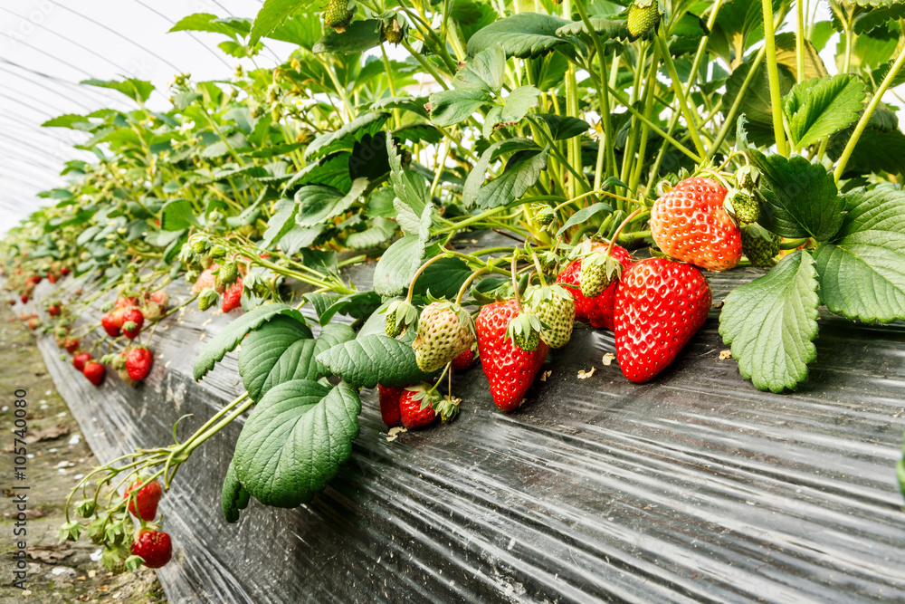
1. How much extra distance from the camera does the unripe green strawberry @ x=442, y=335 have compared with the point at x=770, y=186? Reply in plain English.
The unripe green strawberry @ x=442, y=335 sits 3.8 cm further back.
2. Does the large red strawberry @ x=657, y=314 lie beyond 10 cm of the camera? Write 1 for yes and 0 for no.
1
3. For the log: distance between the large red strawberry @ x=657, y=314 and the unripe green strawberry @ x=442, y=335? Reply in plain English.
It's about 8.4 cm.
4. How far does the camera sit from the strawberry leaf @ x=774, y=323? Reply in plain English.
I'd estimate 21.7 cm.
5. Estimate the extra distance from the camera to the point at x=673, y=298 compared with the point at x=826, y=512. Reply in plain English.
The point at x=673, y=298 is farther by 5.8 cm.
6. So how far away from us is the point at x=458, y=107 in this picture? Reply in plain English.
I'd say 28.1 cm.
